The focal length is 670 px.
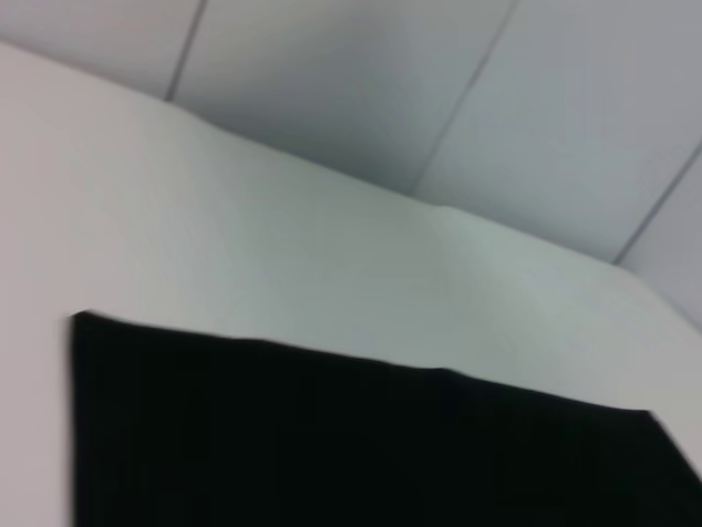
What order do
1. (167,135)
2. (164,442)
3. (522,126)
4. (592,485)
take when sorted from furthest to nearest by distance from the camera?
(522,126), (167,135), (592,485), (164,442)

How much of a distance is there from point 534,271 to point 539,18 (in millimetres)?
302

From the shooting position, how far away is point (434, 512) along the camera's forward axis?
1.271 ft

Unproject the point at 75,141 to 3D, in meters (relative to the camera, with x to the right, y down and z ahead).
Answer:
(-0.236, -0.105, 0.581)

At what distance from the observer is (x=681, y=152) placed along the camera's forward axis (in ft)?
3.161

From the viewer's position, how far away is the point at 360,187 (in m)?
0.827

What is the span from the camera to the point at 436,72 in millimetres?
805

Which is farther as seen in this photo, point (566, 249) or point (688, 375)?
point (566, 249)

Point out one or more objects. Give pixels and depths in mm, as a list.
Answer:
- pale panelled wall (441,88): 818 mm

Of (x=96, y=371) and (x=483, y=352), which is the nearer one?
(x=96, y=371)

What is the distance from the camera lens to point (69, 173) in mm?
529

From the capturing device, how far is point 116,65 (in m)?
0.703

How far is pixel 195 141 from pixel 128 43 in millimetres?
117

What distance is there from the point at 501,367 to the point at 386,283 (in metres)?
0.125

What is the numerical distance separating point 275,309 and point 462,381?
0.158m

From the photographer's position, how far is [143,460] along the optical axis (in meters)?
0.325

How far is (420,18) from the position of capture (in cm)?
76.5

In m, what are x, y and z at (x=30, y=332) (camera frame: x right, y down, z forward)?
(-0.172, 0.037, 0.364)
